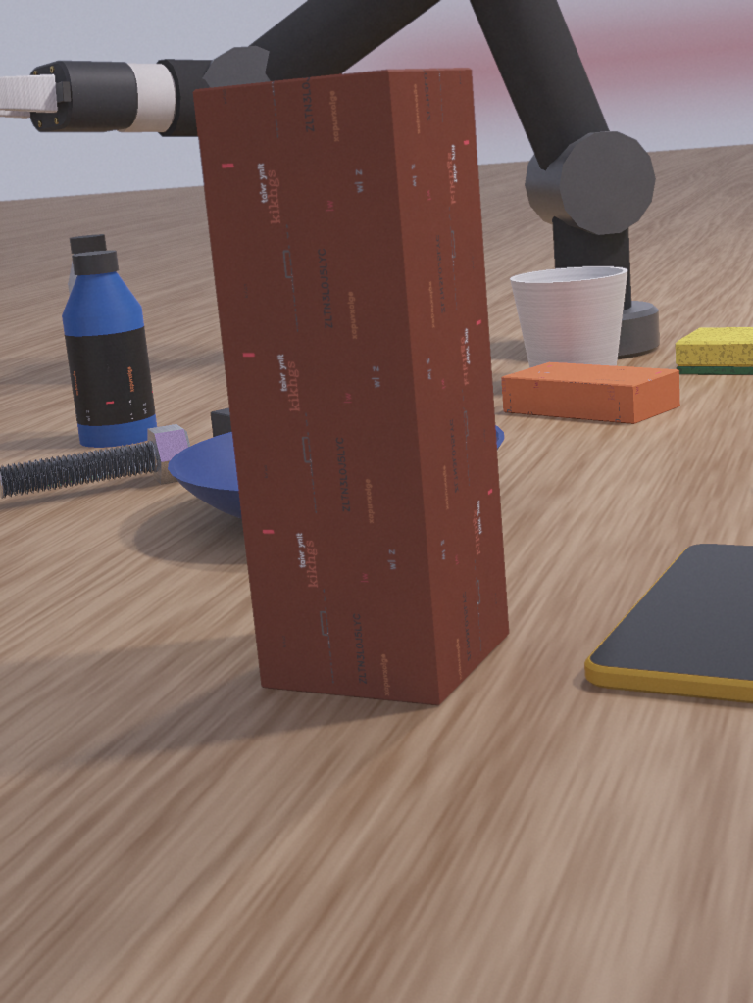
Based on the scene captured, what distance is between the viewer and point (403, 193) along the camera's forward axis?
458 mm

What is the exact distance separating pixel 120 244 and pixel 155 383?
1.74m

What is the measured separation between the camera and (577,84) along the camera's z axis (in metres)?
1.09

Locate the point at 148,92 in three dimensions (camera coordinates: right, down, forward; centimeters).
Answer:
(-17.3, -31.1, 109.1)

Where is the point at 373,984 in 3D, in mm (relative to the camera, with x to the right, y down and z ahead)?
(-1, 116, 343)

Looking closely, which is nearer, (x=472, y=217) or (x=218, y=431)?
(x=472, y=217)

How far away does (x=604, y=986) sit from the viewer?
335 mm

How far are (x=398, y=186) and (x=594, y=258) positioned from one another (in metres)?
0.70

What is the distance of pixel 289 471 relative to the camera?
19.69 inches

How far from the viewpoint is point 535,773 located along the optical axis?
0.44 m

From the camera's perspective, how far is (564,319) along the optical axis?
3.281 feet

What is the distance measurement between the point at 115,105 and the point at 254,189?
63.3 cm

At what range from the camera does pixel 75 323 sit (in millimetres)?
957

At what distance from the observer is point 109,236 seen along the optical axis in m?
3.14

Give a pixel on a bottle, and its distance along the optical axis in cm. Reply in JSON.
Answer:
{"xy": [107, 355], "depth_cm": 95.8}

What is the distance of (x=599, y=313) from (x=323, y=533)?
54.8 centimetres

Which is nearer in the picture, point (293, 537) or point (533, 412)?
point (293, 537)
